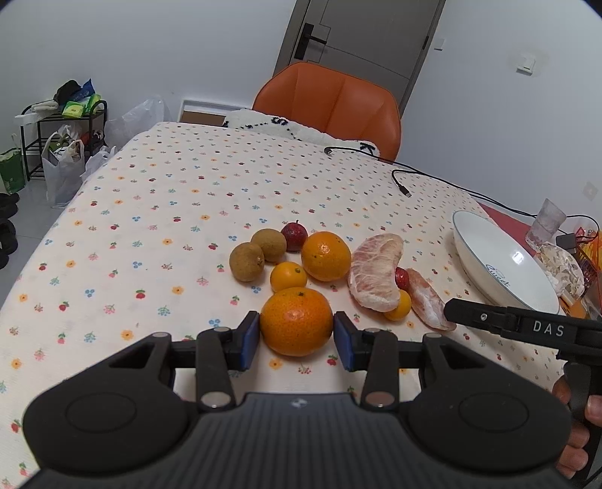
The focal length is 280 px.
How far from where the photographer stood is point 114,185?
0.237 meters

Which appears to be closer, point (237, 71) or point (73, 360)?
point (73, 360)

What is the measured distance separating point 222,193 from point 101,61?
1.704m

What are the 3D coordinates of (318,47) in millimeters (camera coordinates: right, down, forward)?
(109, -1170, 1294)

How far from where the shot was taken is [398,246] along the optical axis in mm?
230

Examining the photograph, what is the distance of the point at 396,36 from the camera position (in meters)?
1.269

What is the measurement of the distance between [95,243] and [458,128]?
151.7cm

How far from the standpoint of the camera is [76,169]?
3.501 ft

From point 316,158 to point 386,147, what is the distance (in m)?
0.443

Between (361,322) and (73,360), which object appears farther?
(361,322)

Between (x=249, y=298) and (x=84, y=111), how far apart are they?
66.51 inches

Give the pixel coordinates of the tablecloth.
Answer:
[158,211]

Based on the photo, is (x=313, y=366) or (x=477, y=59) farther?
(x=477, y=59)

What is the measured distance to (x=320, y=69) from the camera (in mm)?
798

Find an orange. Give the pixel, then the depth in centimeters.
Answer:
(296, 322), 13.7 centimeters

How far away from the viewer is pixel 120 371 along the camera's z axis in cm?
6.1

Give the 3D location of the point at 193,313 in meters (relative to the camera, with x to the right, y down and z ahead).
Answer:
(-0.066, 0.039, 0.163)

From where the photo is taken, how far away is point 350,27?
122.1 centimetres

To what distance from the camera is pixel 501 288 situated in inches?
9.16
